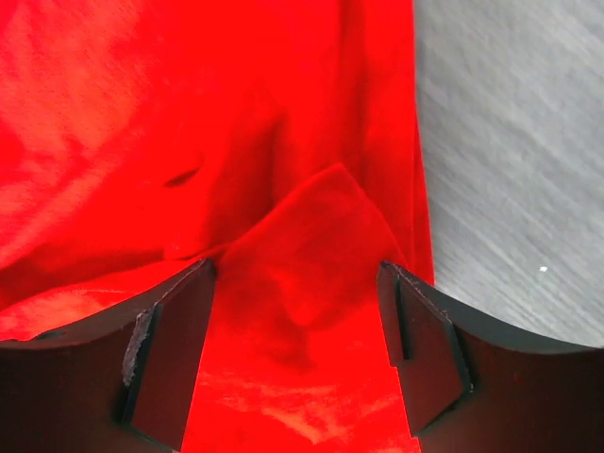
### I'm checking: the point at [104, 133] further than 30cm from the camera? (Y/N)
N

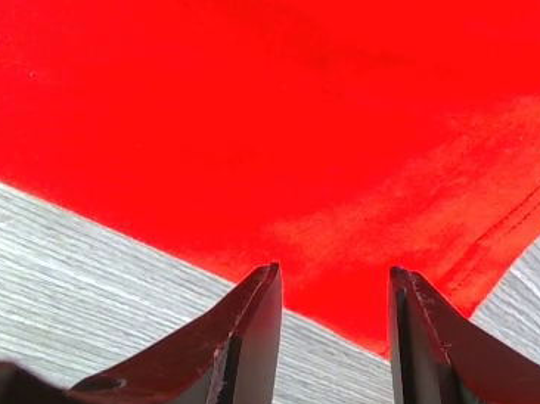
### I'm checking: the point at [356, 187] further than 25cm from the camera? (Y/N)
N

